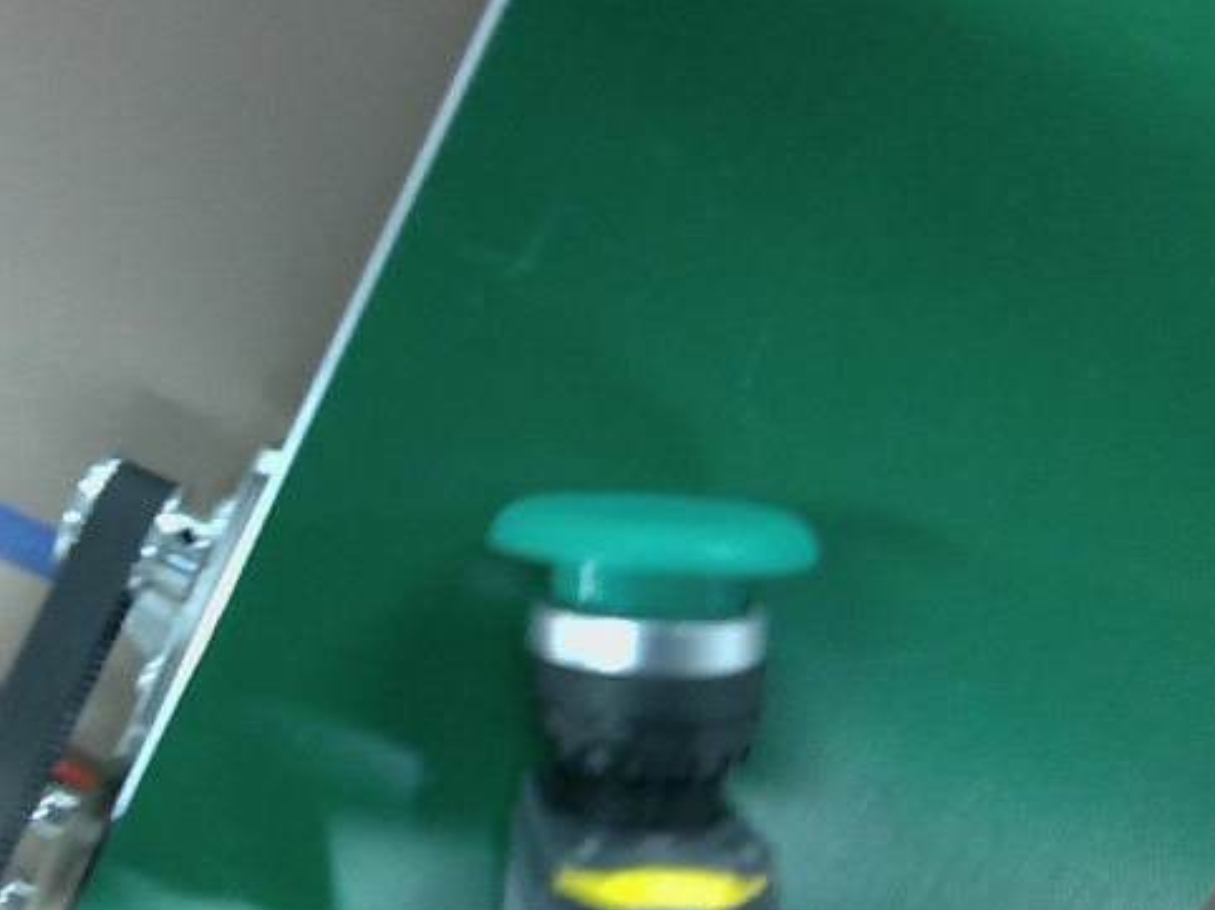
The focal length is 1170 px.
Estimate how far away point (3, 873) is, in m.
0.18
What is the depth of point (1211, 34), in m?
0.16
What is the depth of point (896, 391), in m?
0.16
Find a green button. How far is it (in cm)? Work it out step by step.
Position in the image: (626, 553)
Opposite edges: (491, 549), (811, 563)
Size in the image = √((811 - 491)² + (563 - 549)²) = 320 px
True size ≈ 4.2 cm
Depth = focal length · true size / size in the image = 1170 · 4.2 / 320 = 15.4 cm
